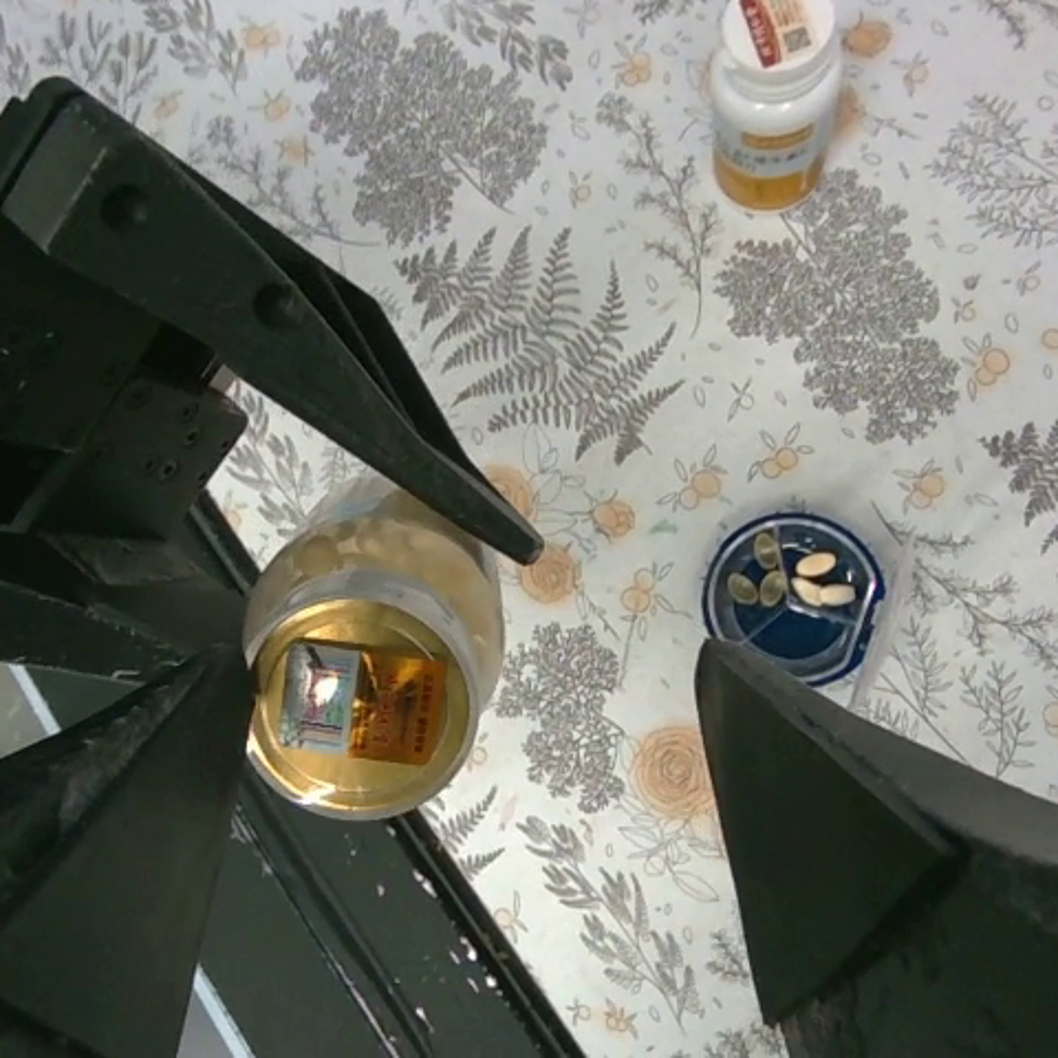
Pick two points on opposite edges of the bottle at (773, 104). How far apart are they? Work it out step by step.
True span ≈ 4.7 cm
Opposite edges: (713, 104), (836, 104)
Apparent span = 836 - 713 = 123 px
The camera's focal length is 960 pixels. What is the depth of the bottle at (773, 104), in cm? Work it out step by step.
Distance from the camera = focal length * true span / apparent span = 960 * 4.7 / 123 = 36.7 cm
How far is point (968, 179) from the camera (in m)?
0.420
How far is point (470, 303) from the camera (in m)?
0.472
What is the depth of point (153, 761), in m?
0.105
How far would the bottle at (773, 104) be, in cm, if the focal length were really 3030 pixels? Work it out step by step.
Distance from the camera = focal length * true span / apparent span = 3030 * 4.7 / 123 = 115.8 cm
